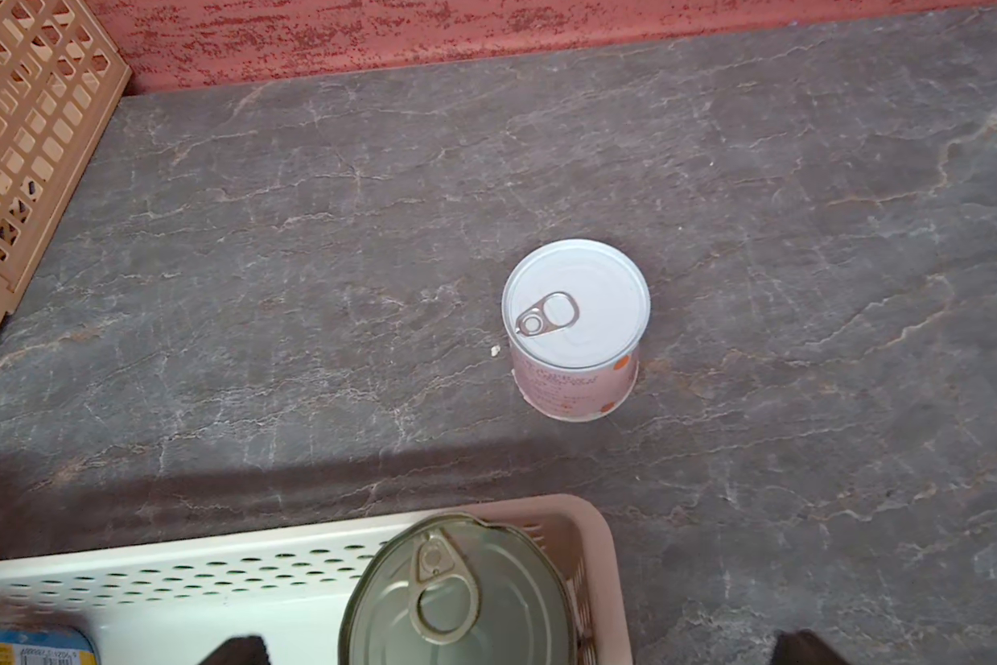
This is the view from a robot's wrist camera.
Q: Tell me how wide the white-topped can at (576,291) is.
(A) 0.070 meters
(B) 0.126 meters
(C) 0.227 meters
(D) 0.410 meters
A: A
